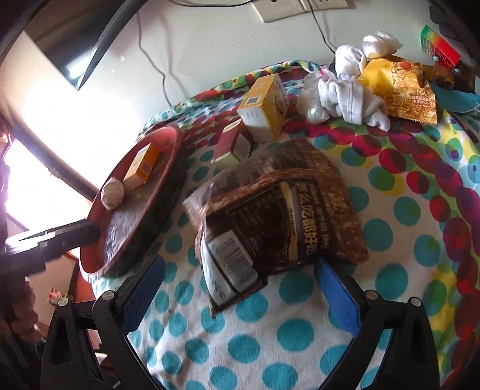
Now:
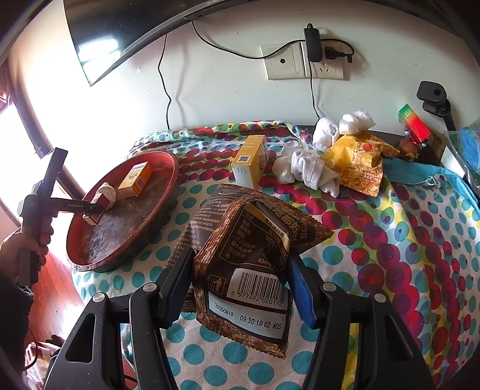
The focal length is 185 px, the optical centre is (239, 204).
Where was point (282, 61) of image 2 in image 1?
[273, 0]
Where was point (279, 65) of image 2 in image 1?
[272, 4]
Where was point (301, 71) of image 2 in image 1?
[299, 5]
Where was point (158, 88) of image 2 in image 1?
[147, 68]
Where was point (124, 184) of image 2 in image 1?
[129, 173]
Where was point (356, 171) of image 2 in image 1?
[402, 96]
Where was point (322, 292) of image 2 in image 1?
on the gripper
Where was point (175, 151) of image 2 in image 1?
[180, 125]
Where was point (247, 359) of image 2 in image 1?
[297, 384]
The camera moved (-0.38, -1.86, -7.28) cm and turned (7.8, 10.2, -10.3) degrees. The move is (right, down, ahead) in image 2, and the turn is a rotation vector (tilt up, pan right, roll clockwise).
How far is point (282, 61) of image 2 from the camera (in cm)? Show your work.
Match in image 1: (273, 0)
Lens distortion: too large to triangulate
Estimated depth ≈ 29.5 cm
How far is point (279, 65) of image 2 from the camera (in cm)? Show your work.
Match in image 1: (272, 4)
Lens distortion: too large to triangulate
Estimated depth ≈ 30.5 cm
